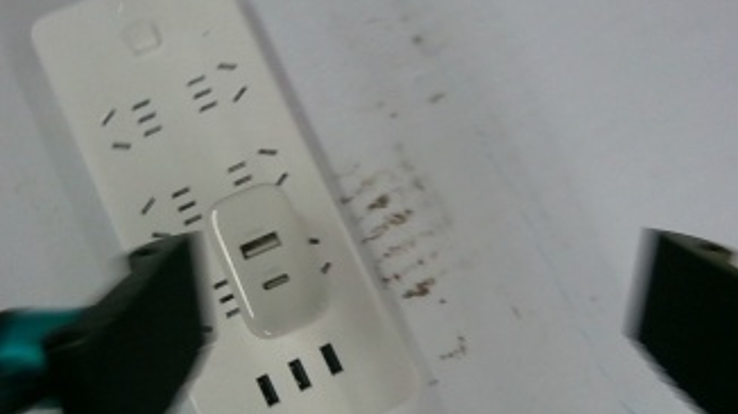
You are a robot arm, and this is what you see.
Input: Tell me if the charger block near x=265, y=270 is wider than 10 millimetres.
Output: Yes
Input: What is the longest measurement of the charger block near x=265, y=270? Answer in mm.
Output: 61 millimetres
Input: Let me know the depth of the strip near x=220, y=200. Answer in mm.
Output: 202 millimetres
